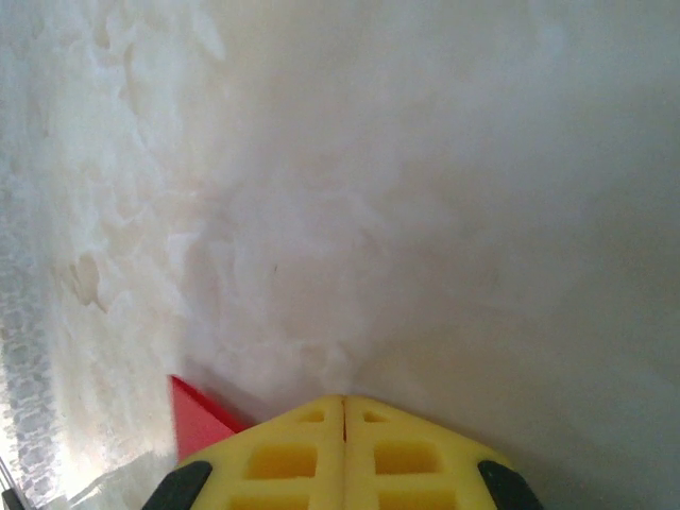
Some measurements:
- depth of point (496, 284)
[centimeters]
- Approximately 6.8 centimeters.
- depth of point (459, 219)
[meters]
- Approximately 0.070 meters.
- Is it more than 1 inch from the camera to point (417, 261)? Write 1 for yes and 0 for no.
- 1
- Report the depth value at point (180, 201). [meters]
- Approximately 0.130 meters.
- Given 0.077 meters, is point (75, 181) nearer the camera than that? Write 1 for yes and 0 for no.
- 0
